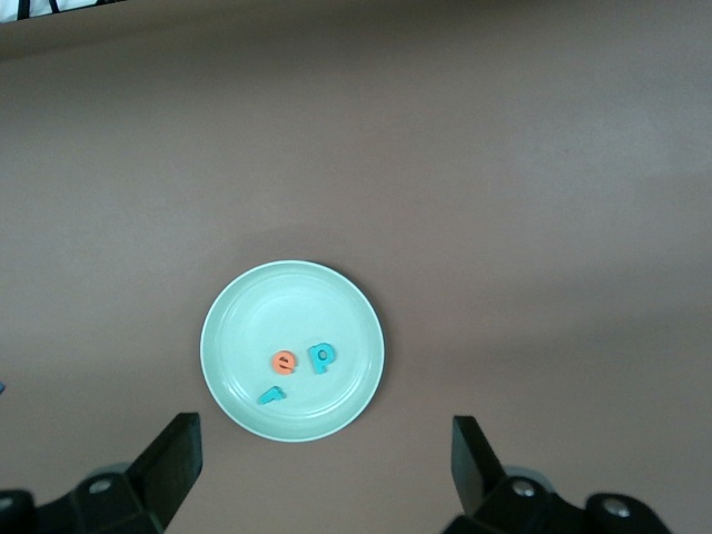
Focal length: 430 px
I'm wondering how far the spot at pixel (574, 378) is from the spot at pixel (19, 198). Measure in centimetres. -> 66.4 cm
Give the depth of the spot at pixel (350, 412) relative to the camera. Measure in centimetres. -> 47.3 cm
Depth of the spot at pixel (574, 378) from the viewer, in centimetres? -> 48.3 cm
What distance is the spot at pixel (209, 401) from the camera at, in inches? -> 19.5 in
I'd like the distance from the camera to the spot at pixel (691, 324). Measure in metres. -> 0.476 m
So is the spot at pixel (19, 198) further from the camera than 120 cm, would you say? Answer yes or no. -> no
